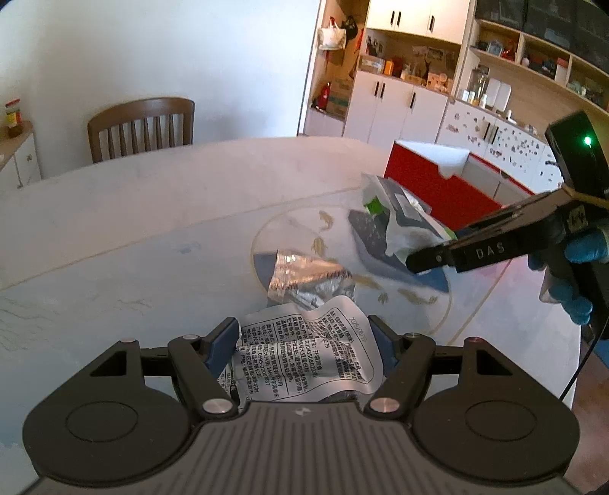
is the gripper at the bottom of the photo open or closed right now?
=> partly open, around a packet
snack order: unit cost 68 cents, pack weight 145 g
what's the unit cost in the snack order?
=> the unit cost is 68 cents.
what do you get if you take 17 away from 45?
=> 28
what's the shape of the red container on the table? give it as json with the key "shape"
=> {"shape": "rectangular"}
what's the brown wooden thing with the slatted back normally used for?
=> it's a chair, so it's normally used for sitting on.
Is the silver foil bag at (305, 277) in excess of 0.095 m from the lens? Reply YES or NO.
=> YES
